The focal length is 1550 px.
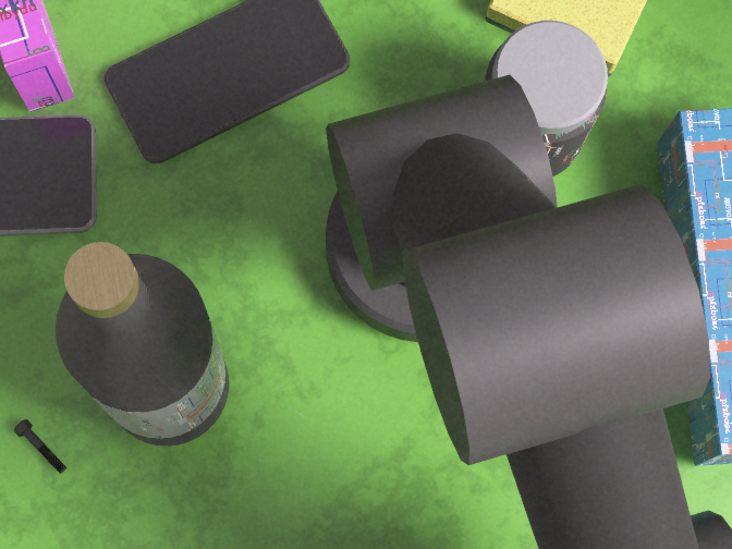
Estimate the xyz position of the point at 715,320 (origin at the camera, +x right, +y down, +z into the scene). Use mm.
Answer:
(205, 27, 908)

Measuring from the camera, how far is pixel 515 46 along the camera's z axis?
89.9 centimetres

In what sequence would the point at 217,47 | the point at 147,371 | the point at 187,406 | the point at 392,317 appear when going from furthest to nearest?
the point at 217,47
the point at 392,317
the point at 187,406
the point at 147,371

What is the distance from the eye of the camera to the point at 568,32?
0.902 meters

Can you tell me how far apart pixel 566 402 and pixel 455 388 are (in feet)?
0.149

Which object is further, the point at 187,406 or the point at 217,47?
the point at 217,47

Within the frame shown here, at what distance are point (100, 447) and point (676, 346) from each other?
44.7cm

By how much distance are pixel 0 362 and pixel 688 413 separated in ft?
1.401

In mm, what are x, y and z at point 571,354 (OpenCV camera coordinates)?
(80, 31, 604)

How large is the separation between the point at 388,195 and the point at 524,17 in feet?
0.825

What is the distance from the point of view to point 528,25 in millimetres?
902

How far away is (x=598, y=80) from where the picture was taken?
0.896 metres

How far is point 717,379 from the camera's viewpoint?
900mm

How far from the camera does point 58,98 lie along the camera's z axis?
98.7 centimetres

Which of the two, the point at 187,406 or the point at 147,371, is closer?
the point at 147,371

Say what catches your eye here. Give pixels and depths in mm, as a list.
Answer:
- bottle (142, 344): 730 mm
- bolt (38, 444): 938 mm

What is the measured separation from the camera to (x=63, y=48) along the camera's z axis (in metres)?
1.003

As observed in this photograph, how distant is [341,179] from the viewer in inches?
32.93
